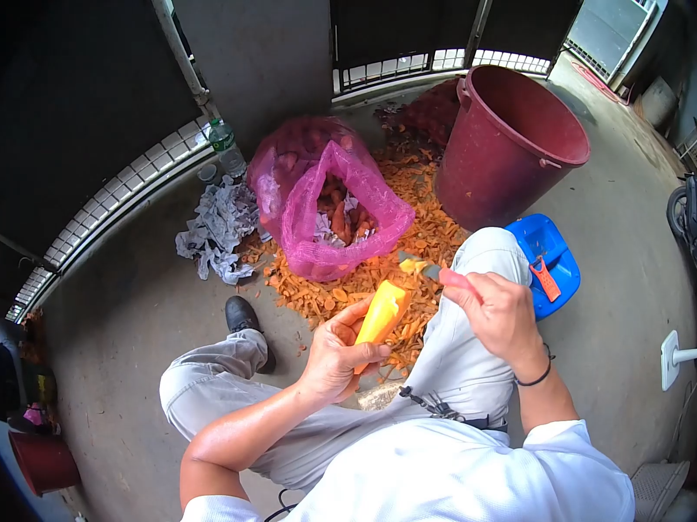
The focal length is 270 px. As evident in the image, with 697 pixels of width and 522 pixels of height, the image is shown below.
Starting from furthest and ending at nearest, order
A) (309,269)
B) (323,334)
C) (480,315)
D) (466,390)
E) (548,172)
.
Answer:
(309,269) > (548,172) > (466,390) > (323,334) > (480,315)

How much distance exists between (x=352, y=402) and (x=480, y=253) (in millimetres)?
440

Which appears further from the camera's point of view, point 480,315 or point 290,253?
point 290,253

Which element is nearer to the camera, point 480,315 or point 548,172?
point 480,315

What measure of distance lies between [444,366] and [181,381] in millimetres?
443

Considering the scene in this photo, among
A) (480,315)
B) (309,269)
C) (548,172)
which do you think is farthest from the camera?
(309,269)

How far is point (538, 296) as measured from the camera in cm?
55.3

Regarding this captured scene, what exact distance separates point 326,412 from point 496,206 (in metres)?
0.762

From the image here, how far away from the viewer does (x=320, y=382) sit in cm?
28.2

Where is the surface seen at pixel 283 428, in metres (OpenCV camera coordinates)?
(-0.089, 0.220, 0.296)

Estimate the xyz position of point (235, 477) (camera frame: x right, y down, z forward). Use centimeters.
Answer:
(-17.2, 31.6, 27.0)

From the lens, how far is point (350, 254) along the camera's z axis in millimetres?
709

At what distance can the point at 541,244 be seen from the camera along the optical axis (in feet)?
2.047

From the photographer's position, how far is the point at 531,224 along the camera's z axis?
0.616m

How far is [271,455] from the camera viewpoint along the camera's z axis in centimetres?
33.1

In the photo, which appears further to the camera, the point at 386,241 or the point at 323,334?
the point at 386,241

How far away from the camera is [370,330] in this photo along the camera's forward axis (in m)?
0.308

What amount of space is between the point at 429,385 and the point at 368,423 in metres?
0.129

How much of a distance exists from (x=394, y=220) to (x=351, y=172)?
18.4cm

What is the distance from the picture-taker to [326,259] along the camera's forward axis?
0.726m

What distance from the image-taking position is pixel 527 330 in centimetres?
25.6

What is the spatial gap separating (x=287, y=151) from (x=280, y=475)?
86.9 centimetres

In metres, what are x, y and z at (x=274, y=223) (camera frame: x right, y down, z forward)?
(-0.230, -0.116, 0.800)
